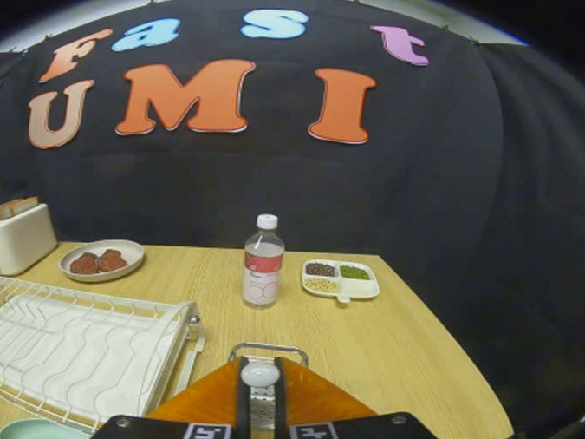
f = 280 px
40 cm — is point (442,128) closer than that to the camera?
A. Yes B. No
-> B. No
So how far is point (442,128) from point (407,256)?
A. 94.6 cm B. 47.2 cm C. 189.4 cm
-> B. 47.2 cm
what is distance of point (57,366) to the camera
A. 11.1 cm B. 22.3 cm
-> B. 22.3 cm
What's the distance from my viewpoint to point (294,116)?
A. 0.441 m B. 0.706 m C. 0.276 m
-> B. 0.706 m
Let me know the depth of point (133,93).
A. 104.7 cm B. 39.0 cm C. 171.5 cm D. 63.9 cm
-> D. 63.9 cm
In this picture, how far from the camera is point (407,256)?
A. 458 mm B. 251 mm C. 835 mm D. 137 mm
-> C. 835 mm
